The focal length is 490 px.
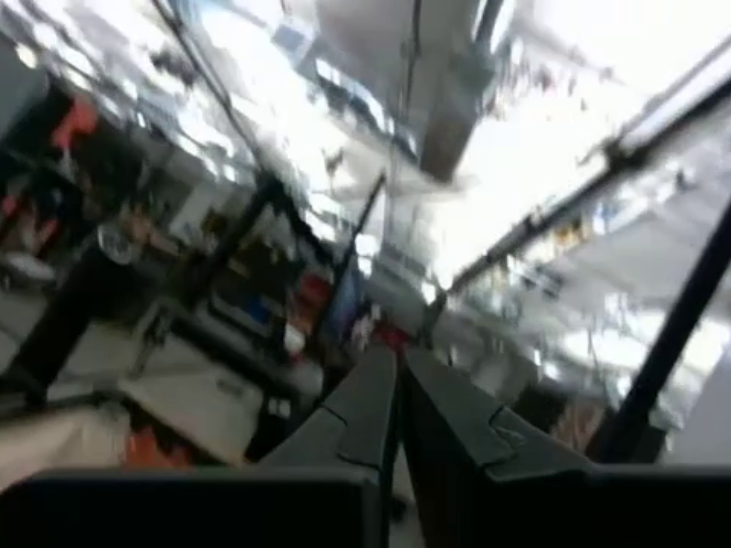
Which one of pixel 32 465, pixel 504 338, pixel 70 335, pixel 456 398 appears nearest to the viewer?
pixel 456 398

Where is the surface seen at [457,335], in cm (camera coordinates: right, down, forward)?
(79.9, 54.0, 432.9)

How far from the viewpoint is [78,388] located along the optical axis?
73.9cm

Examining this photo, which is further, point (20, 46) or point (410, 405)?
point (20, 46)

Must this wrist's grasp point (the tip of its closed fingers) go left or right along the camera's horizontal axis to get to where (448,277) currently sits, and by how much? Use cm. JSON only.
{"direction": "right", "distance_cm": 72.7}

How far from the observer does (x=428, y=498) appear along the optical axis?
8.1 cm

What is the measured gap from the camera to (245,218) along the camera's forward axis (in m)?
1.23

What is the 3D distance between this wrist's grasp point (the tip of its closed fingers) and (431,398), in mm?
31

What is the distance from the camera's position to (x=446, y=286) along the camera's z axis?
440.7 centimetres

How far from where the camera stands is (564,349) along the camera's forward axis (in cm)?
426.2

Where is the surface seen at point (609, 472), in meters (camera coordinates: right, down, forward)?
(0.018, 0.014, 0.036)

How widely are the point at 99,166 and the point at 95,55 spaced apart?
1.15m

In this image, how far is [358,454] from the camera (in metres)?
0.06

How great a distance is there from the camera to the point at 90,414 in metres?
0.71

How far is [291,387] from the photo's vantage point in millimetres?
1083

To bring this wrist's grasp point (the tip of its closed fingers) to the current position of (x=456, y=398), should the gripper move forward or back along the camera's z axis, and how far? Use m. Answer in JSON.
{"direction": "back", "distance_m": 0.032}

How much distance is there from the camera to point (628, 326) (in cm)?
421.3

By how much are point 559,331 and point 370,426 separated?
15.015ft

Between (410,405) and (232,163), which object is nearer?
(410,405)

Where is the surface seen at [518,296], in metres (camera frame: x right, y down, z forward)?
(1.341, 0.196, 4.371)

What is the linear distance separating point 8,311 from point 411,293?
3.04m

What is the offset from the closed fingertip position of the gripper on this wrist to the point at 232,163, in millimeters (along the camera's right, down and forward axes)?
(-1277, -1067, 4551)

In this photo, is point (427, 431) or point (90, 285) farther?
point (90, 285)

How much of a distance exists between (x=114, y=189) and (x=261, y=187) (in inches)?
140.05

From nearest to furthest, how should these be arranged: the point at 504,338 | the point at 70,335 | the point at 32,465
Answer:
1. the point at 32,465
2. the point at 70,335
3. the point at 504,338

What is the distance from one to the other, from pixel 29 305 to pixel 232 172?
80.52 inches

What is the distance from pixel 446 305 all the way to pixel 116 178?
10.106 ft
